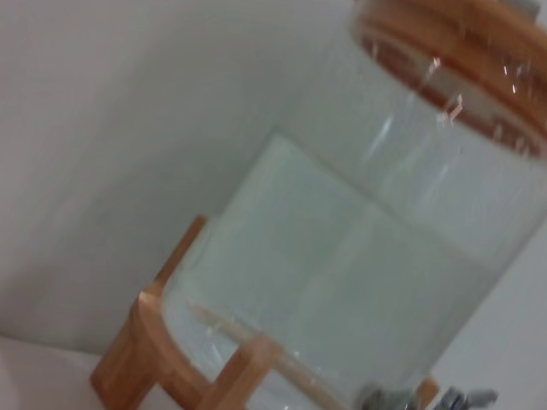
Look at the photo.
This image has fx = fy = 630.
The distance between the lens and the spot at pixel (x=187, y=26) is 15 in.
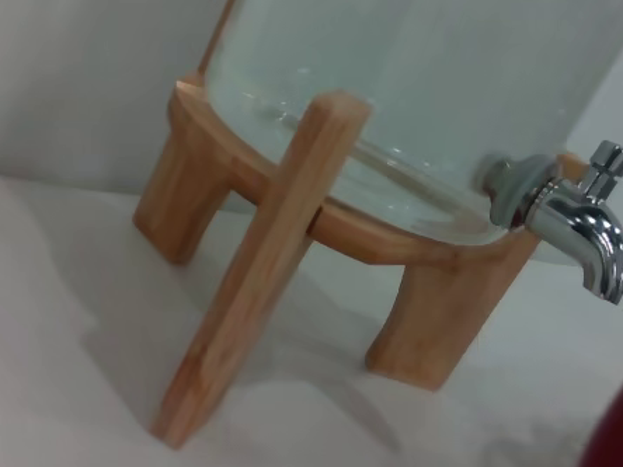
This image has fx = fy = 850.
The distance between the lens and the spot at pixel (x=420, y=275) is 15 in.
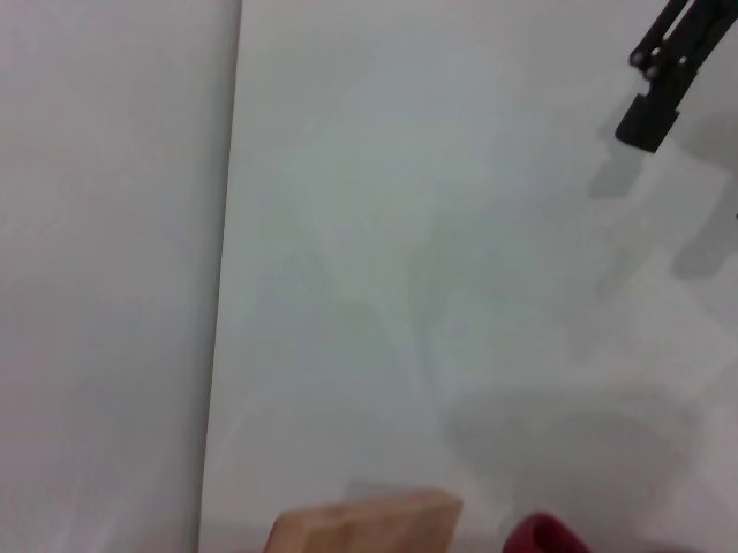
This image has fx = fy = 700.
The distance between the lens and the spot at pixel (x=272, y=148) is 15 in.
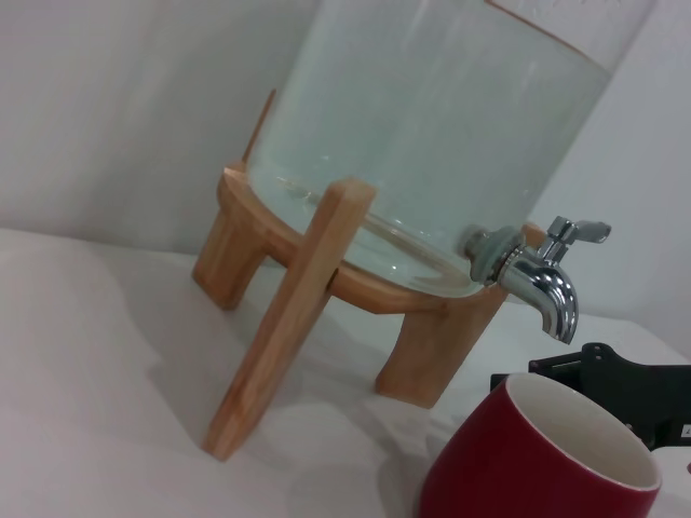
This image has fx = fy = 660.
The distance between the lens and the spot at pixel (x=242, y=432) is 11 in.
